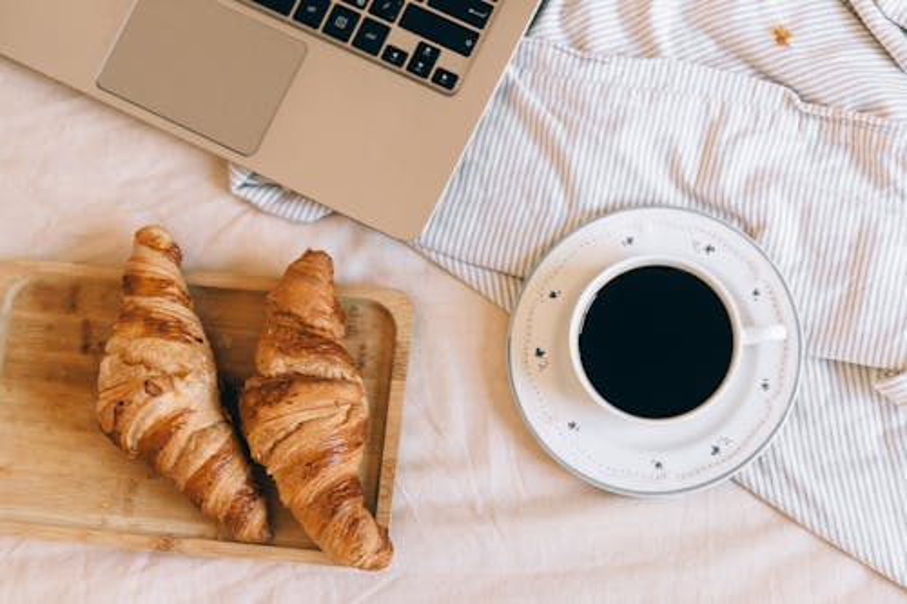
How far does the camera sit from the white saucer?
a. 154.0 cm
b. 84.5 cm
b
Would you say the spot at [809, 361] lies more than 53 cm from where the camera is?
a. No
b. Yes
b
How much distance separates the camera from the white coffee cup?
a. 80.6 cm
b. 49.4 cm
a
What is the depth value of the croissant at [312, 414]?
a. 161.8 cm
b. 82.7 cm
b
